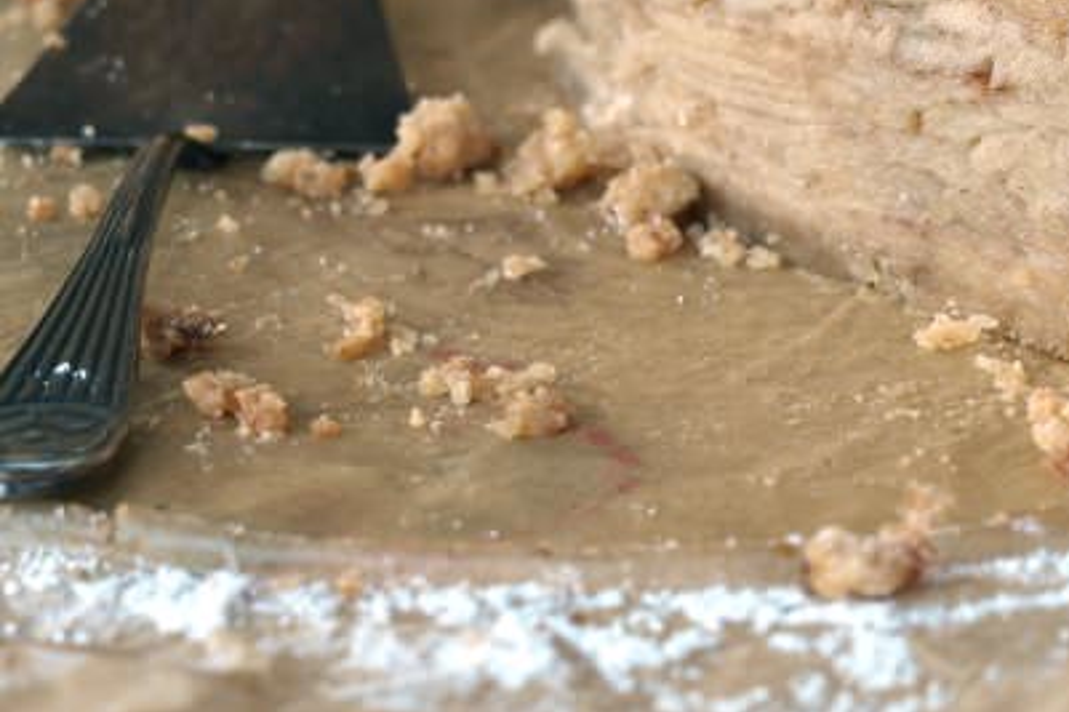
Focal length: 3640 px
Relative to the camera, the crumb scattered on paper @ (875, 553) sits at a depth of 0.388 m.
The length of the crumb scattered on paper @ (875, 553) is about 0.017 m.
